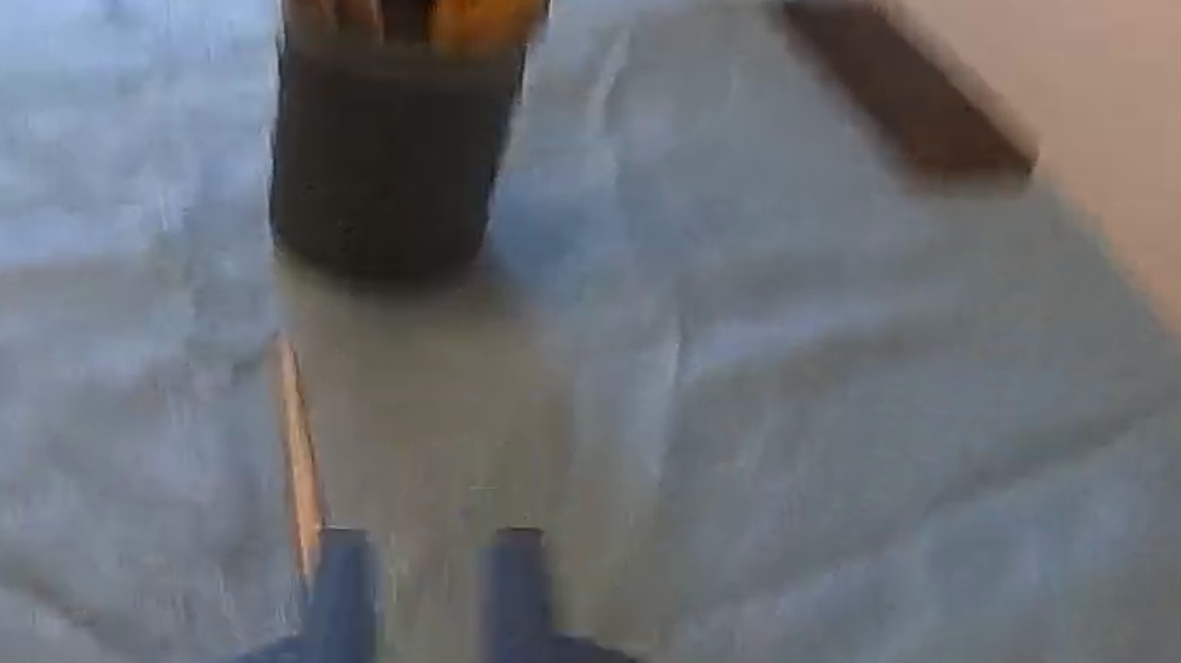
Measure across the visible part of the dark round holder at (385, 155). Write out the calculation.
Real span ≈ 7.0 cm
Edge pixels: (280, 83), (508, 134)
Span in pixels = √((508 - 280)² + (134 - 83)²) = 234 px
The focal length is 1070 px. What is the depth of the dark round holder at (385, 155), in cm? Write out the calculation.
Distance from the camera = focal length · real span / span in pixels = 1070 · 7.0 / 234 = 32.0 cm
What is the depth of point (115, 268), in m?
0.341
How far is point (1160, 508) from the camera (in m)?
0.314
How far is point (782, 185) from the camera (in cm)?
42.7
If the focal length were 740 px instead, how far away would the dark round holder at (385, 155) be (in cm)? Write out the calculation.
Distance from the camera = focal length · real span / span in pixels = 740 · 7.0 / 234 = 22.1 cm
